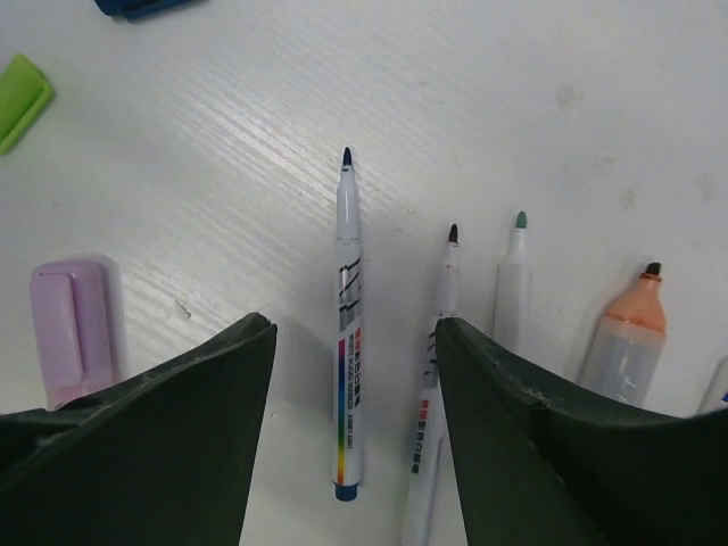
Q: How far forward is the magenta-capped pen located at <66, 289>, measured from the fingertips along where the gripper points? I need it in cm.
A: 1.3
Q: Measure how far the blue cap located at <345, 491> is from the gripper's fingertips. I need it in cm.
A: 7.1
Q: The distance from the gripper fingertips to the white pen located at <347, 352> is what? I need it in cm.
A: 2.2
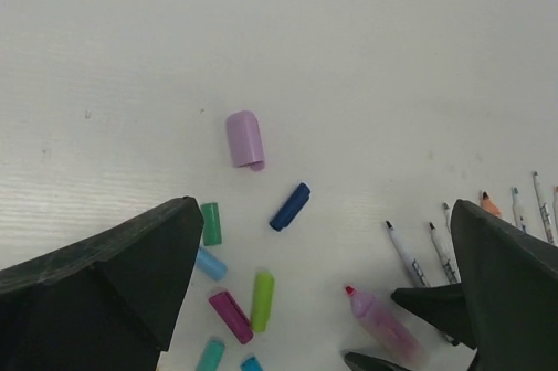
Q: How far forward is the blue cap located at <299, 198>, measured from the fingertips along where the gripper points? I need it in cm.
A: 10.9
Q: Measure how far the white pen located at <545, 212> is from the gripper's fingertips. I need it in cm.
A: 42.0
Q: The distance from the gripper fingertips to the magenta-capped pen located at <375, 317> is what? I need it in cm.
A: 23.7
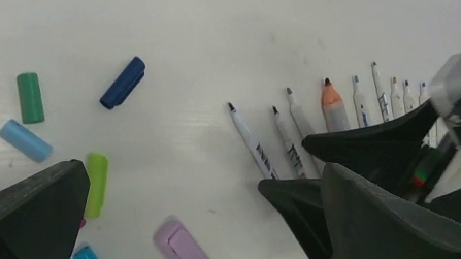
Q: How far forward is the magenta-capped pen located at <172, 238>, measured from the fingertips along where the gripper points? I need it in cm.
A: 3.4
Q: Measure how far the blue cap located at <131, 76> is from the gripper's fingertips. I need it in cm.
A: 15.3
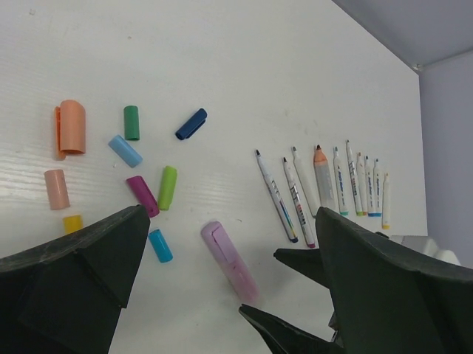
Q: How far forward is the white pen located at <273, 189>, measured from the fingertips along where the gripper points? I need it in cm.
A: 14.0
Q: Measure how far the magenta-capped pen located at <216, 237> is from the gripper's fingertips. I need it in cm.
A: 15.3
